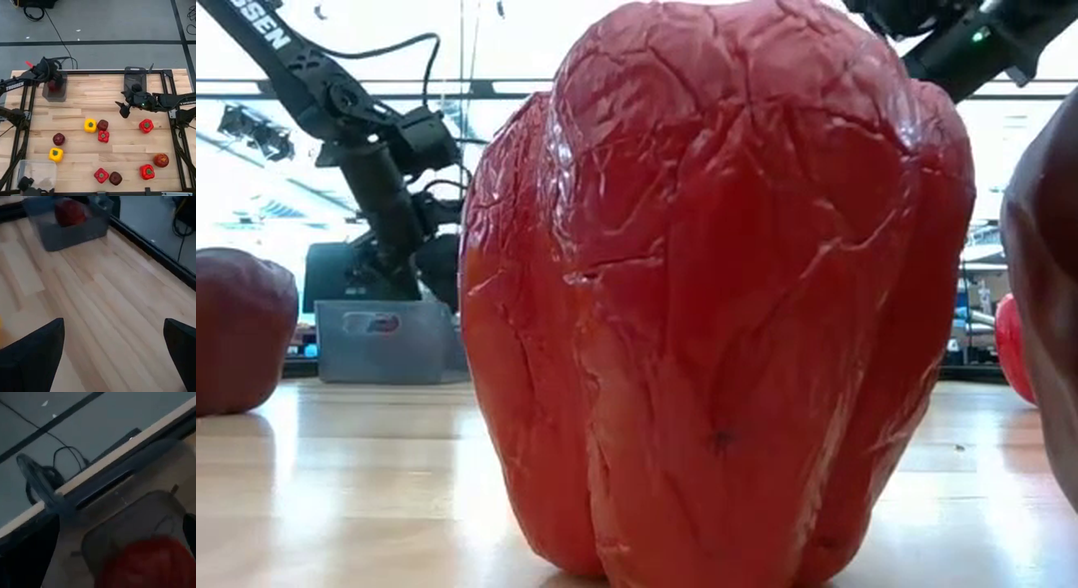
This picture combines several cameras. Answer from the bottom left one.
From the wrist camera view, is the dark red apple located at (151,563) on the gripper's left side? Nope
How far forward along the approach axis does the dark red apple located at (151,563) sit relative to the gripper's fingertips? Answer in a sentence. For the fingertips to be even with the dark red apple located at (151,563), the arm must advance 12 millimeters.
